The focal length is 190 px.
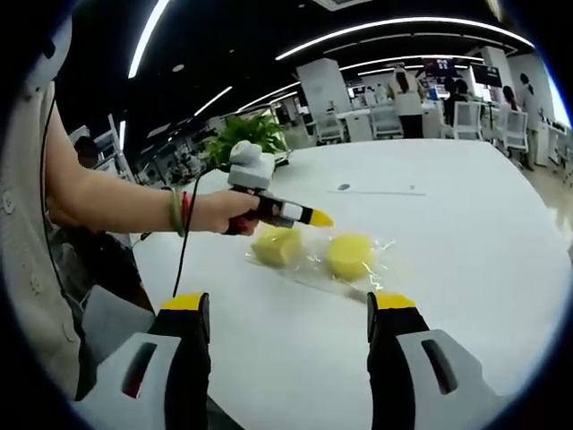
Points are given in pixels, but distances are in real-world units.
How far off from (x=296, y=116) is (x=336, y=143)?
258.2 centimetres

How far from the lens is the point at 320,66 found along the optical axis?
4278 millimetres

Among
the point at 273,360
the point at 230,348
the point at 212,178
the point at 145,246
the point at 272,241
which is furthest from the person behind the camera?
the point at 212,178

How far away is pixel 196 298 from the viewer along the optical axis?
93mm

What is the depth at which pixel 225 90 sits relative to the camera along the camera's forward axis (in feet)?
13.98

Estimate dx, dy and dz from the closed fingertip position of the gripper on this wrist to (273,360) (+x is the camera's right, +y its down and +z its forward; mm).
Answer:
(-30, 145, 70)

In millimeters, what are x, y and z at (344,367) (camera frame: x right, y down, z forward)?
(68, 187, 163)

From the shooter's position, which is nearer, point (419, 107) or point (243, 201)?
point (243, 201)

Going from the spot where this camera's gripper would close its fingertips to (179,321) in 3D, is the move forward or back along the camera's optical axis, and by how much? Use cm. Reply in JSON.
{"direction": "back", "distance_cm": 5.8}

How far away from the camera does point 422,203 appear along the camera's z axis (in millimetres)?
364

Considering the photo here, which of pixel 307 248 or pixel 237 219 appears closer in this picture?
pixel 237 219

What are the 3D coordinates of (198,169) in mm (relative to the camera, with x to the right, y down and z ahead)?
(-2738, -1304, 5256)

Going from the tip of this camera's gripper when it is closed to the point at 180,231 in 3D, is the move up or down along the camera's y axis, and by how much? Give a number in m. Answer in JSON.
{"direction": "up", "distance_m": 0.028}

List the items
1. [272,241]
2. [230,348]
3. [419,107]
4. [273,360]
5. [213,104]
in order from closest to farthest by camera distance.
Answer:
[273,360] < [230,348] < [272,241] < [419,107] < [213,104]

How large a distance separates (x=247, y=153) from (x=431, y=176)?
529mm

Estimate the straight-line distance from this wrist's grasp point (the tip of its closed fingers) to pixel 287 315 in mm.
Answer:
169

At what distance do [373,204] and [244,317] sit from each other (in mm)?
380

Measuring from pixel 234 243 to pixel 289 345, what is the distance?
333 mm

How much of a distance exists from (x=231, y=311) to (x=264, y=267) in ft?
0.38

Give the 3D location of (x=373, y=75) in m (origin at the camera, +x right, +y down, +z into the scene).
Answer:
(2.695, -4.272, 4.321)

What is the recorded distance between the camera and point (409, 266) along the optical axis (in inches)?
9.92

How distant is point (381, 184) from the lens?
19.74 inches

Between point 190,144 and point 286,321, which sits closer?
point 286,321

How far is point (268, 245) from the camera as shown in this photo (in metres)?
0.37

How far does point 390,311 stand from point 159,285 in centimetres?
56.1

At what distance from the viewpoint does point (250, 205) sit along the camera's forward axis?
10.88 inches

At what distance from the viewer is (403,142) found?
2.548ft
